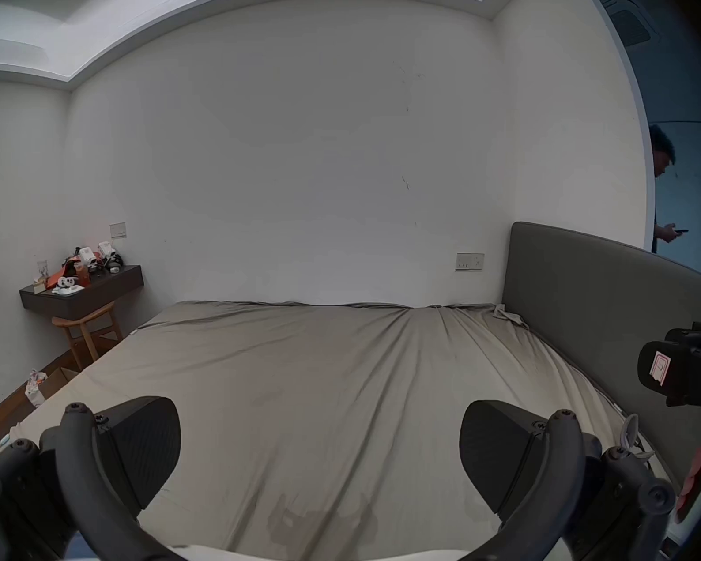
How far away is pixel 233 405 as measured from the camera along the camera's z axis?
23.74 inches

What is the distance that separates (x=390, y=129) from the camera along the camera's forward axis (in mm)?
1093

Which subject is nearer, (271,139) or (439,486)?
(439,486)

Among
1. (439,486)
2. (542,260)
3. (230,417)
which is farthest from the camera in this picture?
(542,260)

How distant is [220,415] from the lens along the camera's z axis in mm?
558

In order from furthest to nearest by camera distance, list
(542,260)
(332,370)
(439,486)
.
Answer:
(542,260)
(332,370)
(439,486)

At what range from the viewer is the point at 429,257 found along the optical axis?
4.248ft

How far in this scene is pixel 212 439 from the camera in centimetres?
47.7

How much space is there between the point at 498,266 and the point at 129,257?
2.31 m

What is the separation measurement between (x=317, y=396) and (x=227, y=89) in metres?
1.50

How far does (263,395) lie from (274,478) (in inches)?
11.15

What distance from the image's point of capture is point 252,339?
0.97 metres

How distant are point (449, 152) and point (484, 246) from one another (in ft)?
1.78

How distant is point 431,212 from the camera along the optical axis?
4.019 feet

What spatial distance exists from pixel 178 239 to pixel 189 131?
24.65 inches

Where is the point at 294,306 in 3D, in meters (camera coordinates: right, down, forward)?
(-0.299, 0.140, 1.309)

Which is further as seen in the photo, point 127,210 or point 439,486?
point 127,210

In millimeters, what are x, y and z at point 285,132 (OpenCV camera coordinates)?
(-304, -735, 1074)

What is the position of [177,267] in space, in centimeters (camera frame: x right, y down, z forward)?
(-101.9, -7.7, 125.0)

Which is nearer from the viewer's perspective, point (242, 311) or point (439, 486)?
point (439, 486)

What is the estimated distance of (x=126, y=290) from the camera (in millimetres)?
1091

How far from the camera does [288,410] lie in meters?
0.61

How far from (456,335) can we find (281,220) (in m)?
1.00
